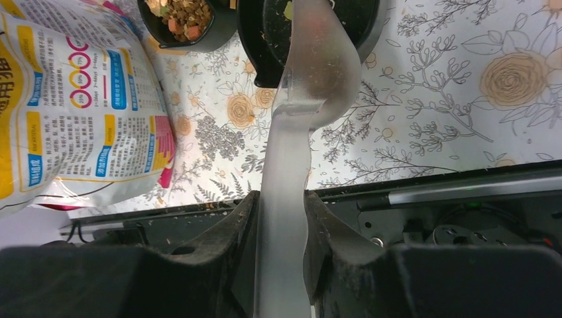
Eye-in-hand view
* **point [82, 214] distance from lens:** 65 centimeters.
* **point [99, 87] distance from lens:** 29 centimeters.
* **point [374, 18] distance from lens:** 20 centimeters.
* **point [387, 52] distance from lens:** 25 centimeters.
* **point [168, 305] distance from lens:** 4 centimeters.
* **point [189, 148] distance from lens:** 41 centimeters.
